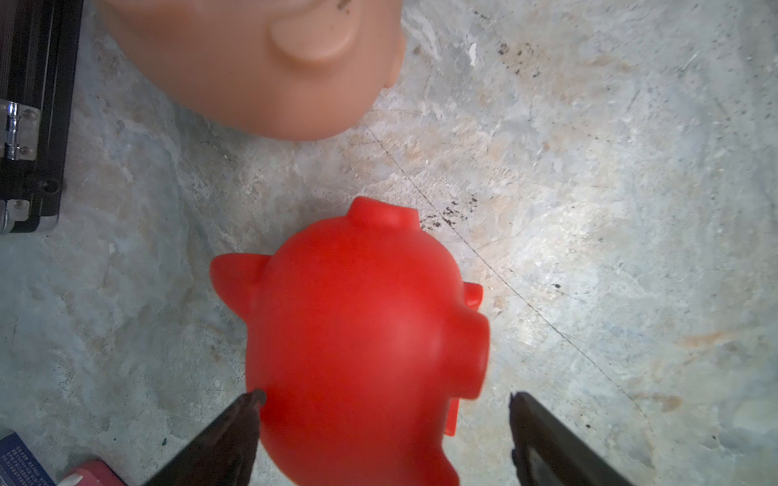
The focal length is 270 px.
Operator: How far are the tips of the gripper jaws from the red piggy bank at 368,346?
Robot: 0.023 metres
